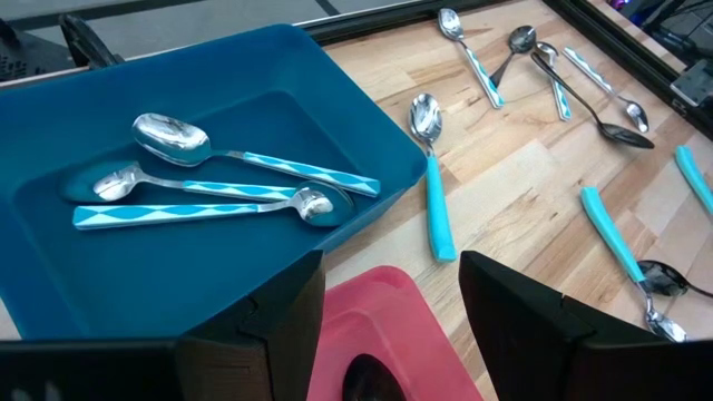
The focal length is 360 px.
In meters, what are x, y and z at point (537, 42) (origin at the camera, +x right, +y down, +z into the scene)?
(0.277, -0.252, 0.558)

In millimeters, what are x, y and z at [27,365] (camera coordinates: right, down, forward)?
(-32, 16, 35)

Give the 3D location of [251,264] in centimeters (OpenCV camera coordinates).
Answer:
(-8.1, 4.5, 27.0)

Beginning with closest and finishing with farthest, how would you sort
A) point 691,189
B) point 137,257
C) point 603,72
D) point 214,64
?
point 137,257 < point 214,64 < point 691,189 < point 603,72

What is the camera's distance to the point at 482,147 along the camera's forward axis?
40.8cm

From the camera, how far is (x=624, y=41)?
2.077 feet

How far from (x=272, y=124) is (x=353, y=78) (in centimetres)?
12.1

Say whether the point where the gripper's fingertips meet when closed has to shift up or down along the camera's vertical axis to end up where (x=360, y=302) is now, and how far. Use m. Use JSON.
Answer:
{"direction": "down", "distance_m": 0.056}

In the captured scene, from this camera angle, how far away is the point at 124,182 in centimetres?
26.2

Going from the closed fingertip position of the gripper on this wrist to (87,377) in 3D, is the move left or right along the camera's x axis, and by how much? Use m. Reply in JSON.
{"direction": "left", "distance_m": 0.037}

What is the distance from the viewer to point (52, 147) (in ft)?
0.802

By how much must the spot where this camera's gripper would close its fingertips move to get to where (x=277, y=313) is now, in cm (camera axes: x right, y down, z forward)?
(-2.5, 0.1, -4.3)

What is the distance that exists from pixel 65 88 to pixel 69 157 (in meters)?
0.056

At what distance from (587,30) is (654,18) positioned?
253.6cm

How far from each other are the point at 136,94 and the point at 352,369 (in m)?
0.253

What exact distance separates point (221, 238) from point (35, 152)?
13.2 centimetres

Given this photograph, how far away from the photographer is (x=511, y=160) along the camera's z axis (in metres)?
0.411

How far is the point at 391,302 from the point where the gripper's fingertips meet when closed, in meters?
0.184

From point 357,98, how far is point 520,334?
0.280m

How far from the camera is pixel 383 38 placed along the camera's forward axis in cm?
46.1

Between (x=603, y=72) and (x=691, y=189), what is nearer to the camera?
(x=691, y=189)

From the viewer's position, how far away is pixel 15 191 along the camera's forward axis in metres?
0.247

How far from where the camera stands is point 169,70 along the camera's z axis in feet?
0.892

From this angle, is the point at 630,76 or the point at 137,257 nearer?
the point at 137,257

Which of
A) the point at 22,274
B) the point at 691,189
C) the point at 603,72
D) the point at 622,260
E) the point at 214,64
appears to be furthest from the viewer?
the point at 603,72

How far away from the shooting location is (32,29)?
1.345 meters

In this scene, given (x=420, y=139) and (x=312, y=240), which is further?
(x=420, y=139)
